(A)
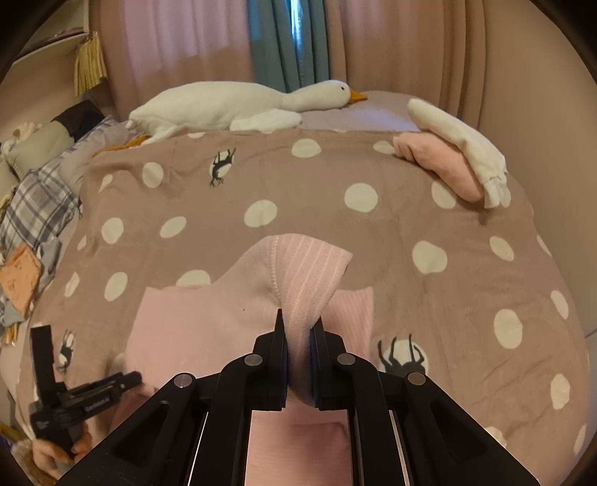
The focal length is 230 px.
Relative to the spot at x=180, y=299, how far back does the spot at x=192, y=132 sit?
21.7 cm.
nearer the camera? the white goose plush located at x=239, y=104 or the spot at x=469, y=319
The spot at x=469, y=319.
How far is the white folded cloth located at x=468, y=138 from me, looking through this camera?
31.8 cm.
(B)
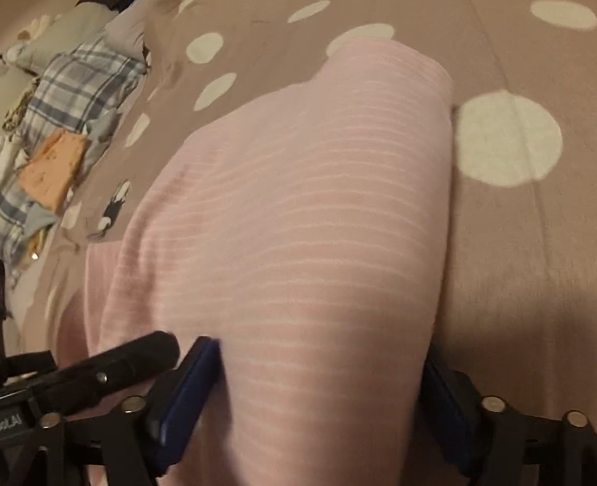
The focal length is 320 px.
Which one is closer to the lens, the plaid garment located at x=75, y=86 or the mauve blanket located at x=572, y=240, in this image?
The mauve blanket.
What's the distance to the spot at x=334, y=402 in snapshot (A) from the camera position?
6.5 cm.
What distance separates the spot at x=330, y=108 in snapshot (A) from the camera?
75.4 cm.
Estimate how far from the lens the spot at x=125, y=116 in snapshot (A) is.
103.0 cm.
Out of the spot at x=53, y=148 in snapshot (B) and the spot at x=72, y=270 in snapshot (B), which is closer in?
The spot at x=72, y=270 in snapshot (B).
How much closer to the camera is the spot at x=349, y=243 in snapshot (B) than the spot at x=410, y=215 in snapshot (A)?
32.0 cm.
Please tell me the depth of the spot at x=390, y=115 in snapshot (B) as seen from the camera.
11.0 cm.
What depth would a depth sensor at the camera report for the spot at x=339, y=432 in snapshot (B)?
6.4 cm.
